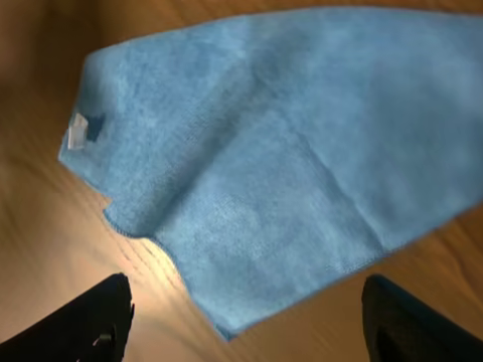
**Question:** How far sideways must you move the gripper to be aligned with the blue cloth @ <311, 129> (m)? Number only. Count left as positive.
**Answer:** -0.047

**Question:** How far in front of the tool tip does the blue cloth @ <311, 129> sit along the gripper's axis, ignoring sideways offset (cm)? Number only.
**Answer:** 15.2

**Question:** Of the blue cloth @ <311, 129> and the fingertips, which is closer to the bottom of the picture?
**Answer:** the fingertips

